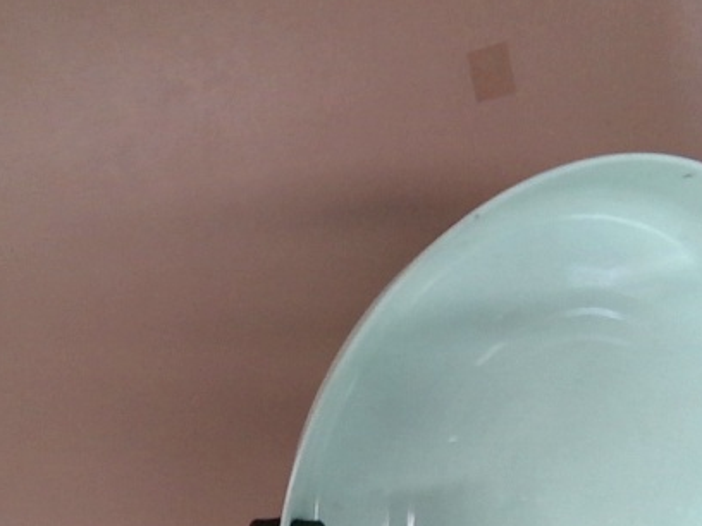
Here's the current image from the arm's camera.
the green plate at <582, 437> distance from viewpoint	0.19 m
the spot at <279, 478> observed depth	0.53 m
the spot at <537, 260> compared to the spot at <491, 141>, nearer	The spot at <537, 260>
the spot at <98, 238> camera distance	0.53 m
nearest to cam (the spot at <468, 121>|the spot at <441, 336>)	The spot at <441, 336>
